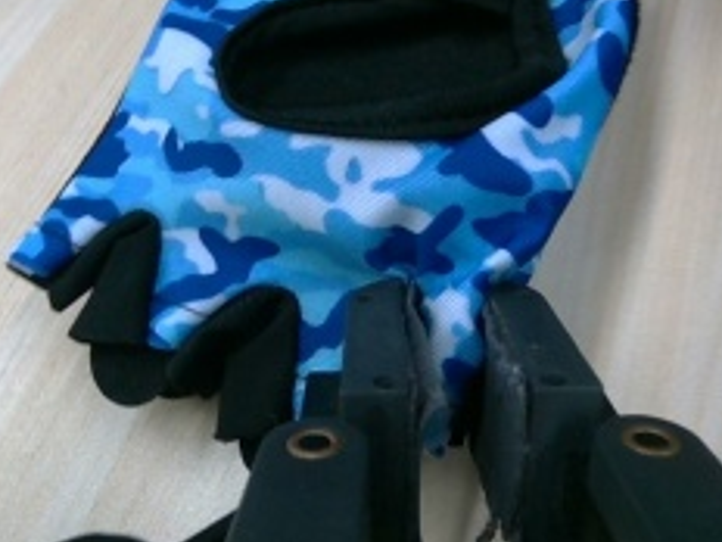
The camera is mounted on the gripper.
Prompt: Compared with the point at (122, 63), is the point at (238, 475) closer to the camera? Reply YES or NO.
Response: YES

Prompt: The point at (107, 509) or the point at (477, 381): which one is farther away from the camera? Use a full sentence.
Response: When the point at (107, 509) and the point at (477, 381) are compared by camera distance, the farther is the point at (107, 509).

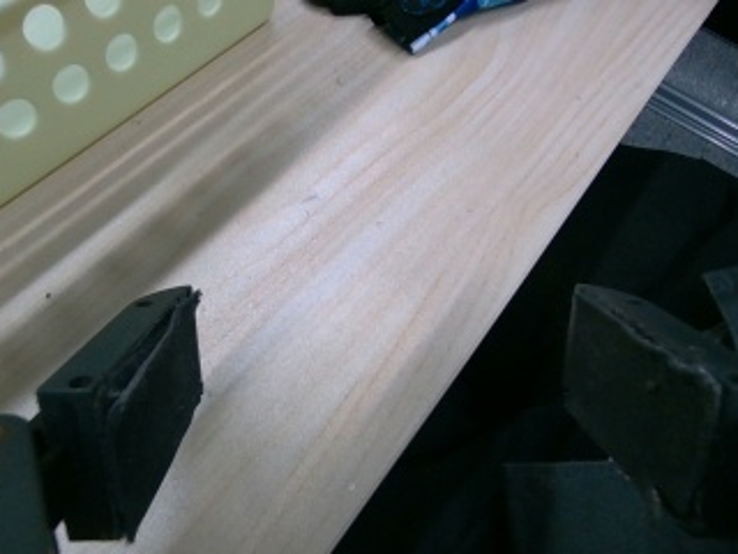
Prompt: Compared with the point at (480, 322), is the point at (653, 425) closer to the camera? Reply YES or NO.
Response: YES

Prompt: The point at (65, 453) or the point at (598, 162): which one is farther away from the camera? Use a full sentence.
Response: When the point at (65, 453) and the point at (598, 162) are compared by camera distance, the farther is the point at (598, 162).

